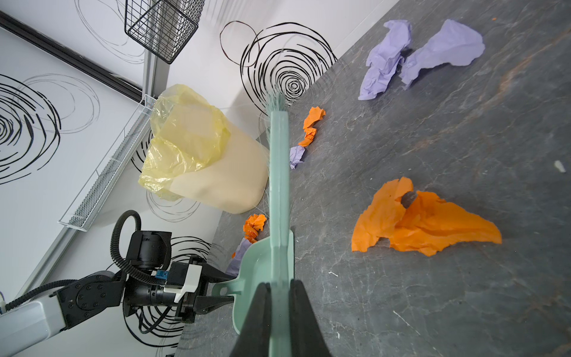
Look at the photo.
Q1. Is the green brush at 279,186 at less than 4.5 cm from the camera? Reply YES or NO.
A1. NO

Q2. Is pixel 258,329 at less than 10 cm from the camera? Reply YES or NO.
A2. YES

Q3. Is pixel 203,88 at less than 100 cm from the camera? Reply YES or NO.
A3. YES

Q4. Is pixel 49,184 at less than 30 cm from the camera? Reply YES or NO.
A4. NO

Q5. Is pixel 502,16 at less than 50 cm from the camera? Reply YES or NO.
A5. YES

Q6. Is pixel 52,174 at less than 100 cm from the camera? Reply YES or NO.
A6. YES

